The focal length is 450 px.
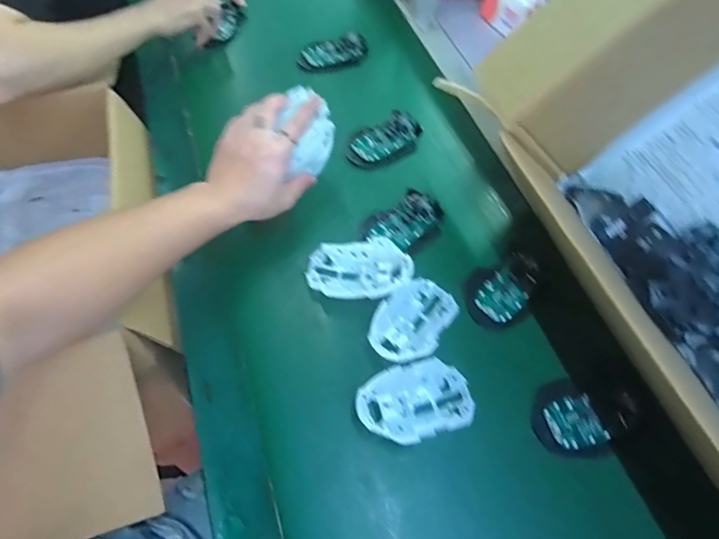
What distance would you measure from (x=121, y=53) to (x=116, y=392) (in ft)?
1.457

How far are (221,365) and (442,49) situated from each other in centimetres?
62.5

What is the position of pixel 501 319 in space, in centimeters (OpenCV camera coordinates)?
(15.7, 5.5, 49.8)

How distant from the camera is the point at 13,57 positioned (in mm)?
483

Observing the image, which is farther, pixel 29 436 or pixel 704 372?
pixel 704 372

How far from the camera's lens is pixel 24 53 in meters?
0.488

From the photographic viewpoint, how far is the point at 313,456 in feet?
1.465

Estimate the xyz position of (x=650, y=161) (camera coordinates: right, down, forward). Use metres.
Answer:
(0.339, -0.125, 0.525)

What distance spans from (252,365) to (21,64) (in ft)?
1.356

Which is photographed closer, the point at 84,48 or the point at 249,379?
the point at 249,379

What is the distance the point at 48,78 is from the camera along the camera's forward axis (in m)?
0.523

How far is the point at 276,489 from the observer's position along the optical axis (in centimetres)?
43.0

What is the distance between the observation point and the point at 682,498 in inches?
16.08

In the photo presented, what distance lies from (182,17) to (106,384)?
1.675 feet

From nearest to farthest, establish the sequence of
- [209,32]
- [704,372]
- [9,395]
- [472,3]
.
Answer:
1. [9,395]
2. [704,372]
3. [209,32]
4. [472,3]

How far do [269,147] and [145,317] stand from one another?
22.8cm

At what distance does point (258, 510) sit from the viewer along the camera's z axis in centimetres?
41.5

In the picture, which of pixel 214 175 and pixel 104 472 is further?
pixel 214 175

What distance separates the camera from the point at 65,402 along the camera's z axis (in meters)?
0.395

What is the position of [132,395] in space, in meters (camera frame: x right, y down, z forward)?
(-0.214, 0.119, 0.426)

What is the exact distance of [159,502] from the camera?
42.6cm

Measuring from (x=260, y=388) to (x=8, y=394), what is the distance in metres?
0.211

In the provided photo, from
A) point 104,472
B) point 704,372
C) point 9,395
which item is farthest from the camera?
point 704,372
